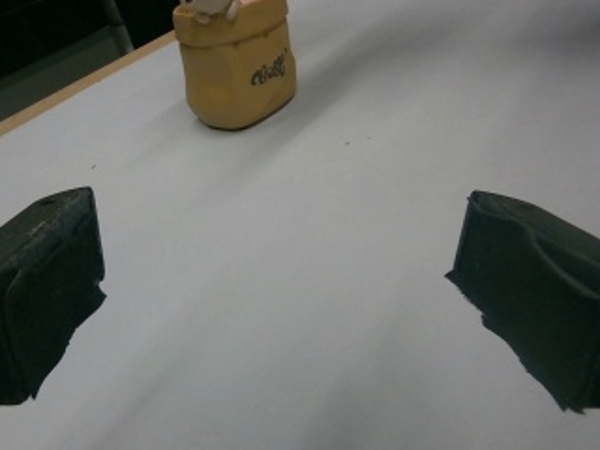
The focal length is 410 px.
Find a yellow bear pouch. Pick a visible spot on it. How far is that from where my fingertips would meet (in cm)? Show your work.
Where the fingertips would meet: pixel (286, 248), depth ≈ 11.2 cm
Yellow bear pouch: pixel (239, 64), depth ≈ 26.0 cm
Ahead = object depth - fingertip depth = 26.0 - 11.2 = 14.8 cm
Right of the fingertips ≈ -1.6 cm
Down from the fingertips ≈ -10.9 cm
Total distance = √(ahead² + right² + down²) = √(14.8² + (-1.6)² + (-10.9)²) = 18.5 cm
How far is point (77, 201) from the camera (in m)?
0.091
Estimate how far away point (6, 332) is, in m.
0.068
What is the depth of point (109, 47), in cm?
176.2
